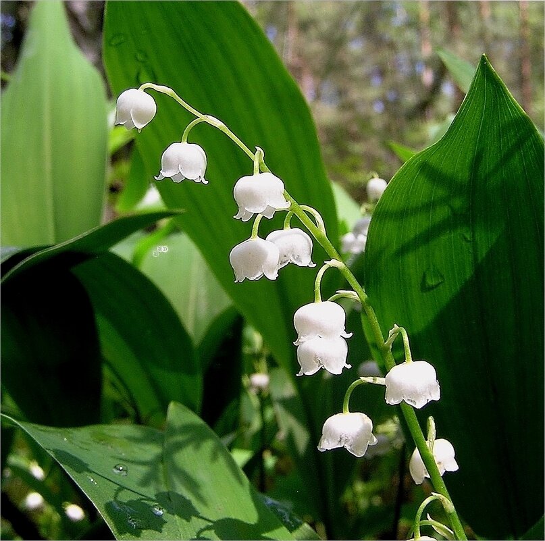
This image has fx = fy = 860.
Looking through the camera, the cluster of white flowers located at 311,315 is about 119mm away.
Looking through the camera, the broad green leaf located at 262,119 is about 173mm away.
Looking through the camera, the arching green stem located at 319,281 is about 118mm away.
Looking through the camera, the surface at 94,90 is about 252mm away.
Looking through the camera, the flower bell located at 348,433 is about 124mm away.
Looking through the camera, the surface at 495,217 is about 139mm away.
